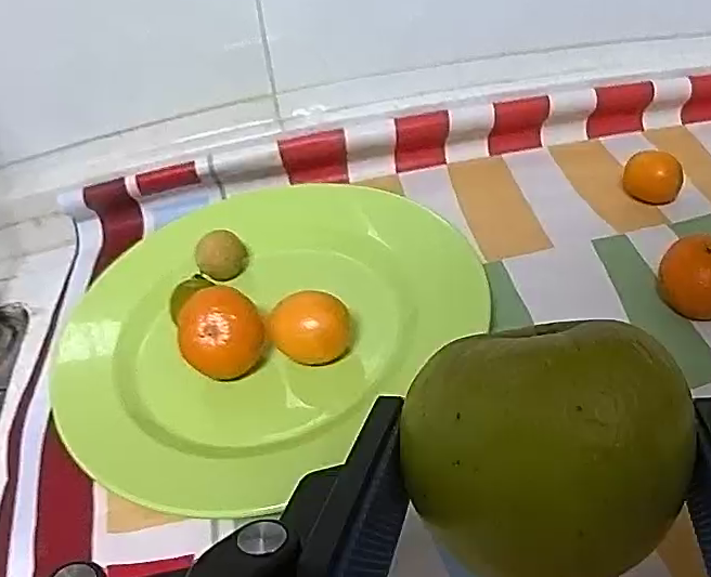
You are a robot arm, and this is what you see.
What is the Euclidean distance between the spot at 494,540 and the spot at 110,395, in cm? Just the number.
25.1

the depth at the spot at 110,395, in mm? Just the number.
301

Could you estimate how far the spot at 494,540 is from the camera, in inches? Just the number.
3.6

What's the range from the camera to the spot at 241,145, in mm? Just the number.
410

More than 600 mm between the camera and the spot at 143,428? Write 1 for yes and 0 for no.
0

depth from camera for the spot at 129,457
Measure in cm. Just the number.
26.7

